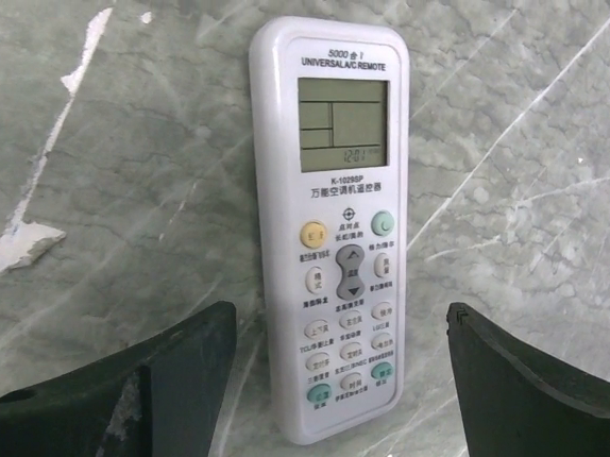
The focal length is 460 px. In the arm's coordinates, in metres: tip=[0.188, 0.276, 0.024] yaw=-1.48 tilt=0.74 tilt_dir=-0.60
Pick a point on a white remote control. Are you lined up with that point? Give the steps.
White remote control: at (327, 71)
Where the gripper would land if lowered straight down: (335, 310)
Gap right in the image ~ 0.001 m
Gap up in the image ~ 0.072 m
Image right, in the arm's axes = (cos(yaw), sin(yaw)) = (cos(-1.48), sin(-1.48)) = (0.091, -0.996)
Image up, in the arm's axes = (-sin(yaw), cos(yaw)) = (0.996, 0.091)
Move = gap right * image right + gap up * image up = 0.001 * (0.091, -0.996) + 0.072 * (0.996, 0.091) = (0.072, 0.006) m
Target = tip + move = (0.188, 0.276) + (0.072, 0.006) = (0.260, 0.282) m
Distance to move = sqrt(0.072**2 + 0.006**2) = 0.072 m
Lined up (within 0.02 m)? 0.072 >= 0.02, so no
